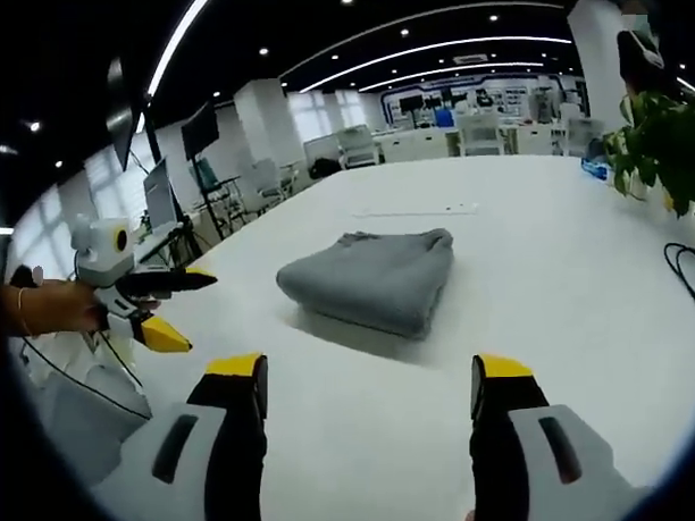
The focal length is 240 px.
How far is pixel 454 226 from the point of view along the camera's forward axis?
15.48 inches

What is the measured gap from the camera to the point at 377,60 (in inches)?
154.22

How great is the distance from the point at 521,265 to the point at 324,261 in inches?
10.37

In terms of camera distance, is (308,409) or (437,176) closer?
(308,409)

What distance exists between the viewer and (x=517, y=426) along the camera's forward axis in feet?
0.148

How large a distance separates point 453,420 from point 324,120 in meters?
6.489

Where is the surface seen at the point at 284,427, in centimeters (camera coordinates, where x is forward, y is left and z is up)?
(17.6, 6.0, -15.2)

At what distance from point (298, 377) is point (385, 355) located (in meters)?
0.092

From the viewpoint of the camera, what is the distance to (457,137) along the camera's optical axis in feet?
7.531

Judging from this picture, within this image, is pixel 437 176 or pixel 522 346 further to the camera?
pixel 437 176

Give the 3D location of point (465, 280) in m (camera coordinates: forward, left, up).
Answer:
(0.273, -0.145, -0.026)

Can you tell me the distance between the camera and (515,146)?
1.881m

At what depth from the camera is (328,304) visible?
0.261 meters

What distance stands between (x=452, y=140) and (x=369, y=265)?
266.5 centimetres

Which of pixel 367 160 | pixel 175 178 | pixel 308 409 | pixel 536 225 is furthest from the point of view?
pixel 175 178

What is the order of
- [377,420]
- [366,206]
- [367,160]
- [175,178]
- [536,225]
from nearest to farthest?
1. [377,420]
2. [536,225]
3. [366,206]
4. [367,160]
5. [175,178]

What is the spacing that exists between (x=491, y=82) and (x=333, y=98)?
4.244 meters

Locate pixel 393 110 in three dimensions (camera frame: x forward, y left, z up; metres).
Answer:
(5.451, -1.176, 3.993)

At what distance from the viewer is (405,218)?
18.84 inches

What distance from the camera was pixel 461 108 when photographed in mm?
2510

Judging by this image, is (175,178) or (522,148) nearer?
(522,148)

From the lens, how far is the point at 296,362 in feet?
0.791

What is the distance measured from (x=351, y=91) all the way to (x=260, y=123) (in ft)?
10.723
